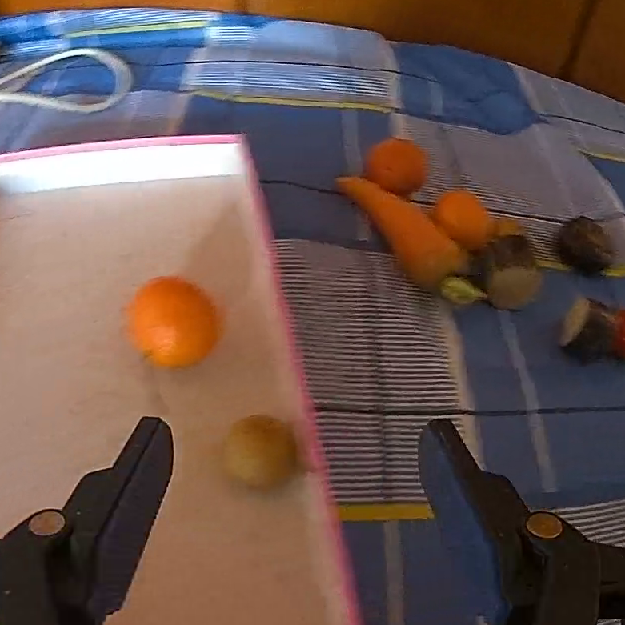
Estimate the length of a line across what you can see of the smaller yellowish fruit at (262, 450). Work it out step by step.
Physical size ≈ 2.9 cm
Opposite edges: (257, 415), (268, 491)
Size in pixels = √((268 − 257)² + (491 − 415)²) = 77 px
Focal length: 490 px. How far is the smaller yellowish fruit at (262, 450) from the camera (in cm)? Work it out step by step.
Depth = focal length × physical size / size in pixels = 490 × 2.9 / 77 = 18.5 cm
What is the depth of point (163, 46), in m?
0.433
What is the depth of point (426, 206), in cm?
31.5
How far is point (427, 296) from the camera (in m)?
0.268
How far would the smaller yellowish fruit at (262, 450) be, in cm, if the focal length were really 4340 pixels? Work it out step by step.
Depth = focal length × physical size / size in pixels = 4340 × 2.9 / 77 = 163.5 cm
